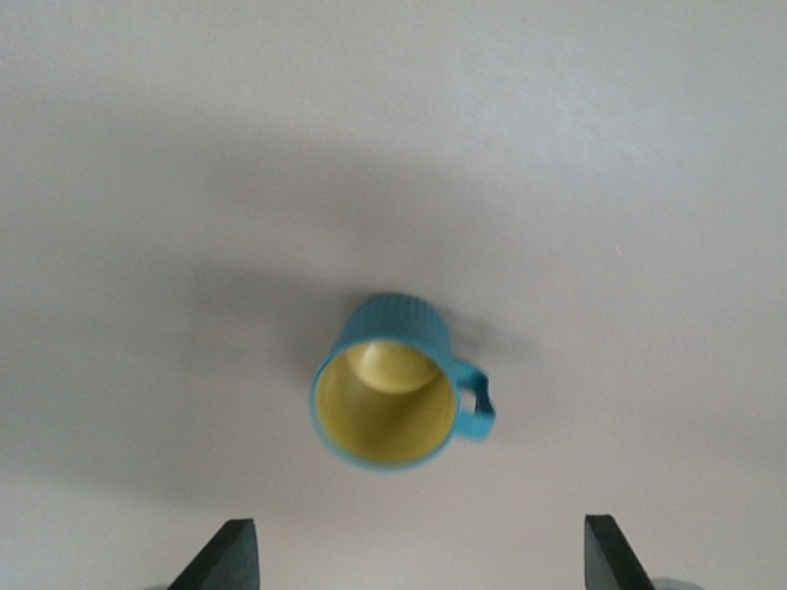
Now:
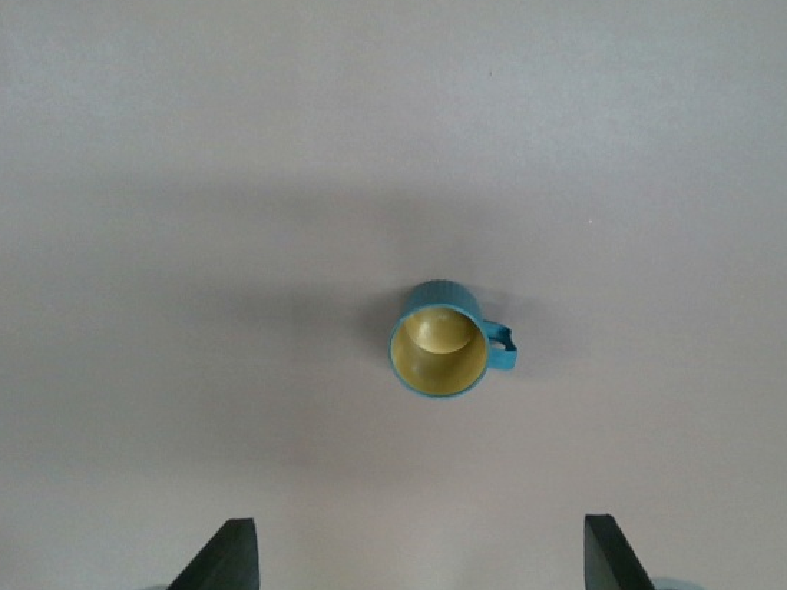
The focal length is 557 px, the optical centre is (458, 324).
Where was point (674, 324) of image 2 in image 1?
[696, 400]
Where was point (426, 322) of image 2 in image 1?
[374, 348]
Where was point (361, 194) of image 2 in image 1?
[314, 156]
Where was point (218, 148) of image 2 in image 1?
[112, 49]
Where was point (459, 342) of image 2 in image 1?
[415, 380]
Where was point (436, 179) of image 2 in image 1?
[422, 155]
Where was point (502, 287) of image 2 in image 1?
[486, 316]
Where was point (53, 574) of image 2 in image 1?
out of view
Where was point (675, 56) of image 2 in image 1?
[778, 48]
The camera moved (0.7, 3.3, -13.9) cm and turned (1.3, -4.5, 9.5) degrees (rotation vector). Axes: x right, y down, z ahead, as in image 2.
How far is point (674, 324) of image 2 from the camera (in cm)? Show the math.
Same point in image 1: (696, 400)
Lens distortion: small
With the camera's turn undone = (696, 400) rotated by (-1.3, 4.5, -9.5) degrees = (761, 370)
Shift in x = 761 − 674 = 87 px
Pixels from centre = 761 − 458 = 303 px
Depth = (focal length × move right − pixels from centre × move ahead) ÷ shift = (557 × 0.7 − 303 × (-13.9)) ÷ 87 = (389.9 − (-4211.7)) ÷ 87 = 4601.6 ÷ 87 = 52.9 cm
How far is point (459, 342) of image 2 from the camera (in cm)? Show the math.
Same point in image 1: (415, 380)
Lens distortion: small
With the camera's turn undone = (415, 380) rotated by (-1.3, 4.5, -9.5) degrees = (469, 395)
Shift in y = 395 − 342 = 53 px
Pixels from centre = 395 − 324 = 71 px
Depth = (focal length × move down − pixels from centre × move ahead) ÷ shift = (557 × 3.3 − 71 × (-13.9)) ÷ 53 = (1838.1 − (-986.9)) ÷ 53 = 2825 ÷ 53 = 53.3 cm
